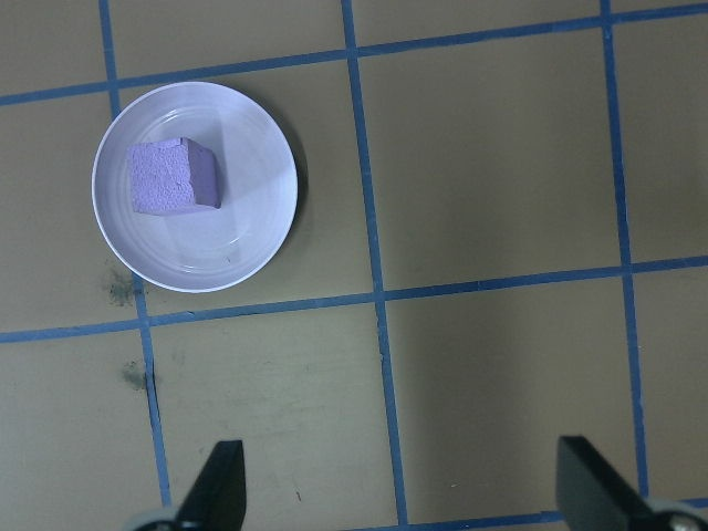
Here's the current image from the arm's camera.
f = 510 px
From where the picture was taken, the lavender plate is about 503 mm away.
The straight-line distance between the purple block @ (172, 177) and the lavender plate @ (260, 209) is 91 mm.
From the image, the width of the lavender plate is estimated at 199 mm.
The true width of the purple block is 81 mm.
